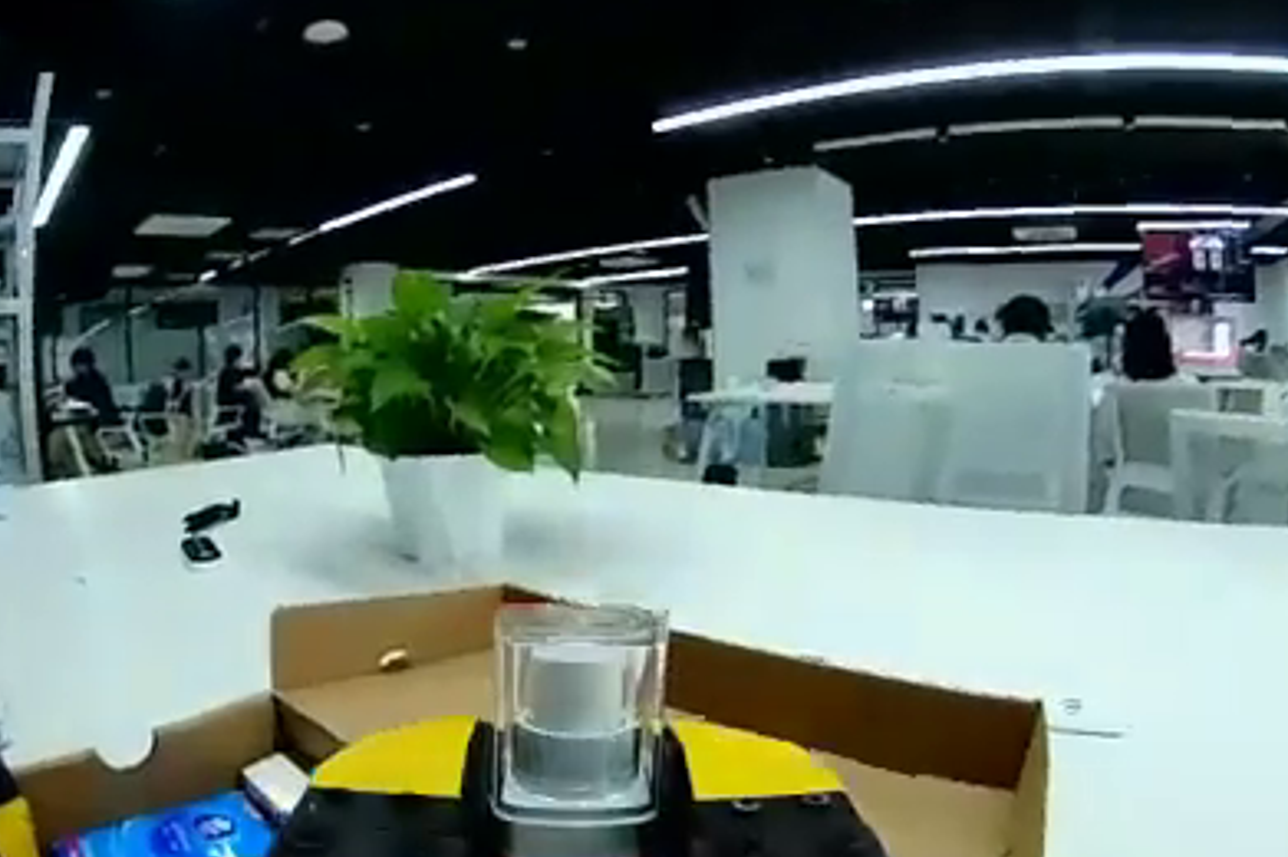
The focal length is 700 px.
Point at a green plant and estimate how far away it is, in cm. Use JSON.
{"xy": [446, 374], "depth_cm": 75.2}
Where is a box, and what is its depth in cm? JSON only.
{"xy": [943, 769], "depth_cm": 23.0}
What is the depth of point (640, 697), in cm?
9.7
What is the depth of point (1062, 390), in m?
0.86
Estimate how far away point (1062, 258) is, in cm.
447.7
